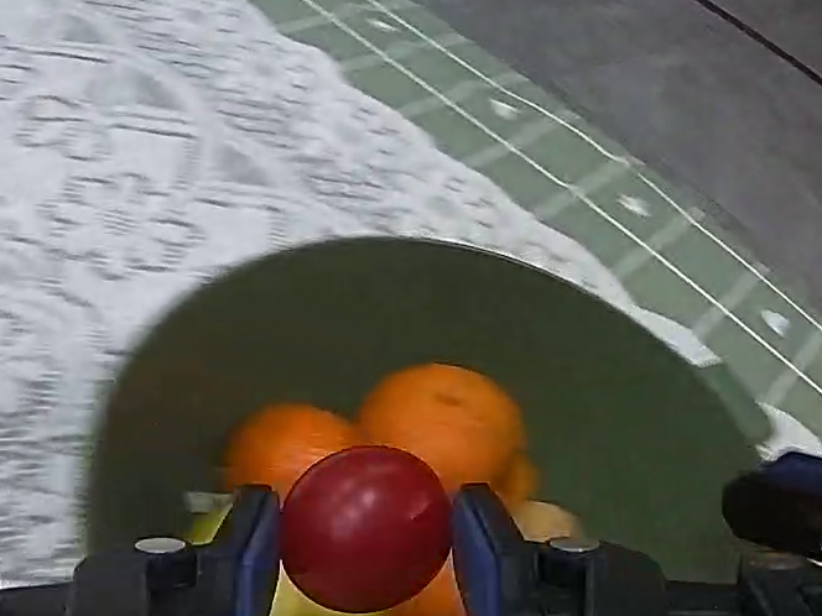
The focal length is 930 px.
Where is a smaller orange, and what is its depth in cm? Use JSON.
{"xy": [279, 442], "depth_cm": 26.6}
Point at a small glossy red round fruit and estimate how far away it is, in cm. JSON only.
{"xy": [368, 513], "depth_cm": 14.6}
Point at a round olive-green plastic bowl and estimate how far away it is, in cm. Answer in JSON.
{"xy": [635, 436], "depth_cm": 29.2}
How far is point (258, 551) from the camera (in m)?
0.123
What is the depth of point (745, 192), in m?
1.430
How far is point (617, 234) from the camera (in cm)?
47.2
